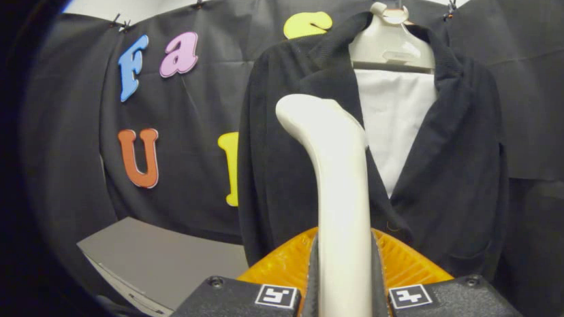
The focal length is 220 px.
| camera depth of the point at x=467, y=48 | 46 cm |
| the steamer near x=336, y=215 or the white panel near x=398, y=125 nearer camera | The steamer |
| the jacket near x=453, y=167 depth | 22 cm |
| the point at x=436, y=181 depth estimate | 23 cm |
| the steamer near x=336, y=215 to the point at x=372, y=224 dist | 15 cm |
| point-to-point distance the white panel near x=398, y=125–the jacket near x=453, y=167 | 10 cm |
